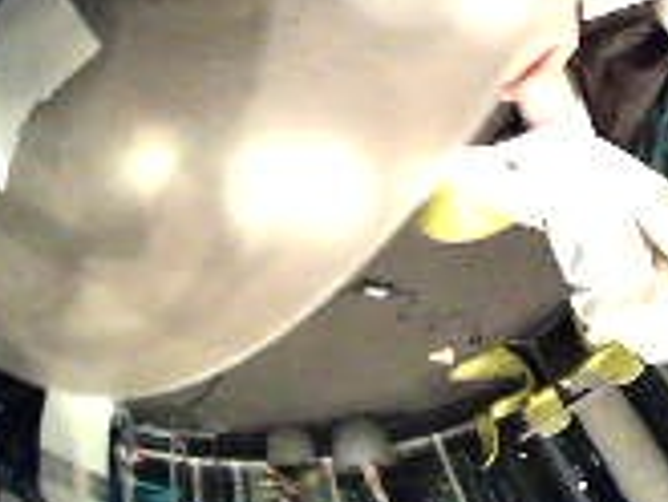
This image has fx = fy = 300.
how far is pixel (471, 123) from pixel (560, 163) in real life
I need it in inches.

I'd say 8.8in.

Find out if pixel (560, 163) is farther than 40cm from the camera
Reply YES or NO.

NO.

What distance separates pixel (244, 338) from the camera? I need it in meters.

The camera is 0.162m from pixel (244, 338).

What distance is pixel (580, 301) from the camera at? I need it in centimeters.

Its depth is about 32.5cm.

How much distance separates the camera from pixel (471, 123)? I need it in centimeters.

About 8.7cm from the camera.

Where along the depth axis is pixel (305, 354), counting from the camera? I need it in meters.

Roughly 1.760m from the viewpoint.

